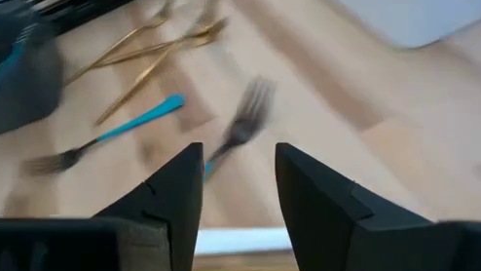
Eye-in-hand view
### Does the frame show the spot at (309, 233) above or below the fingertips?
Below.

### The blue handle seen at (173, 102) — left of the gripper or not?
Yes.

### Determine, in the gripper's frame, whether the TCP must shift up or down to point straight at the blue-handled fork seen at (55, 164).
Down.

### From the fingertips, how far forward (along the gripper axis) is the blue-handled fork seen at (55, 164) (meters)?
Approx. 0.185 m.

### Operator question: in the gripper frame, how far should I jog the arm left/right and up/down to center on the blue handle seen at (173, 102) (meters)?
Left by 0.049 m, down by 0.062 m.

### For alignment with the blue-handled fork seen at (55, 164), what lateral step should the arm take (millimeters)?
Left by 171 mm.

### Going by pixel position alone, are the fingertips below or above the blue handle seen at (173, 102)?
Below.

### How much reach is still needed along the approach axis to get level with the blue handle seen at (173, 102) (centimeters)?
Approx. 21.7 cm.

